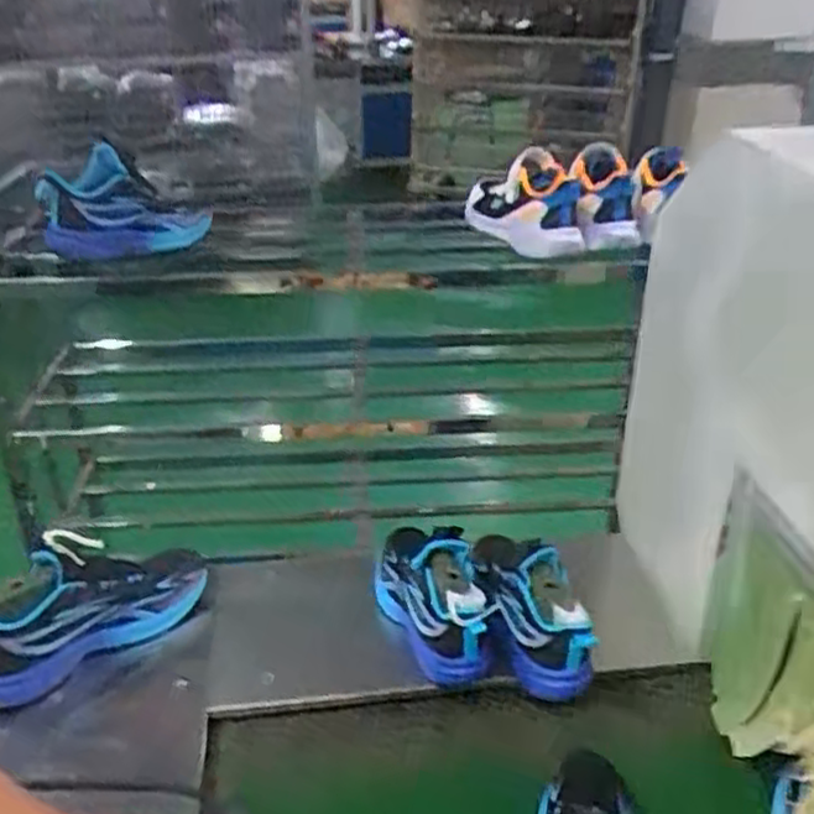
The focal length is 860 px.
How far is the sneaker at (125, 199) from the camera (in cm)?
110.2
